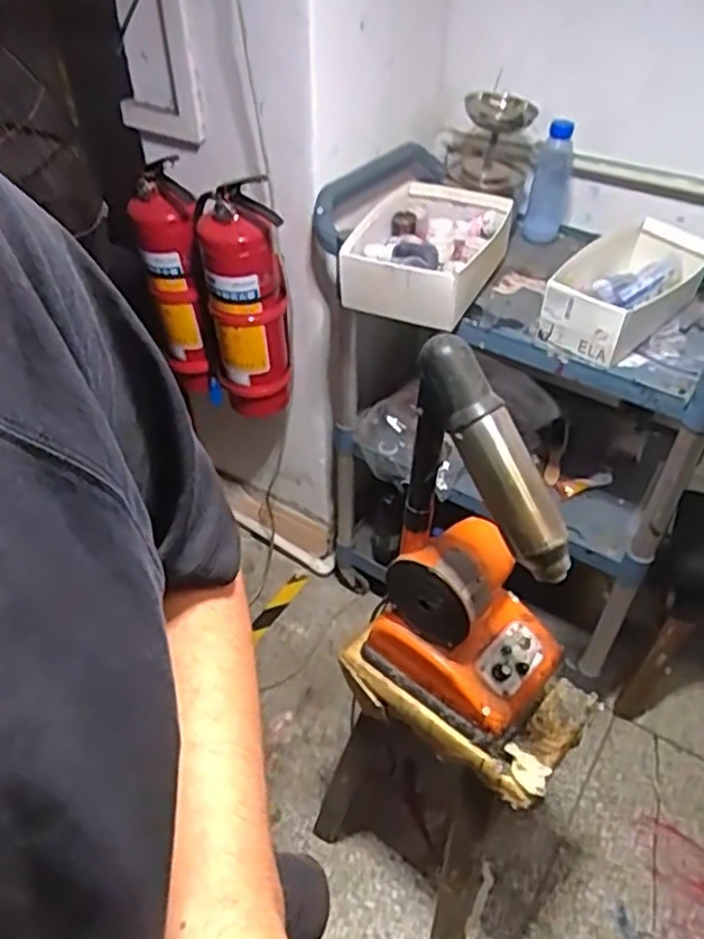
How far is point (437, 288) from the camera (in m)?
1.127
